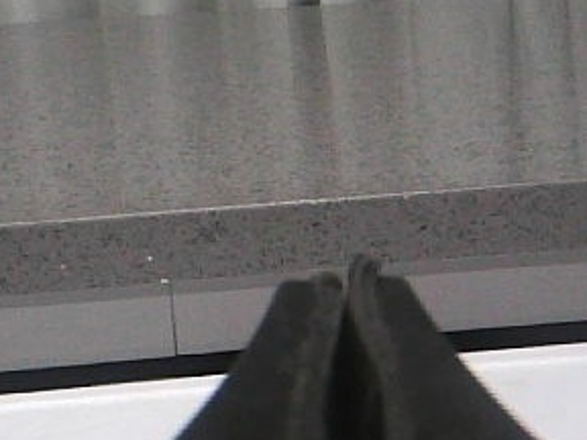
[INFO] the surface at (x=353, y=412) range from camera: 111 mm
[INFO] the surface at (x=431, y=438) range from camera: 82 mm
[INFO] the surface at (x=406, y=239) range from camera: 528 mm
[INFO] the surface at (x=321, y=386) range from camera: 96 mm
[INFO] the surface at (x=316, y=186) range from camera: 540 mm
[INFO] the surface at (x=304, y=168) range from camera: 570 mm
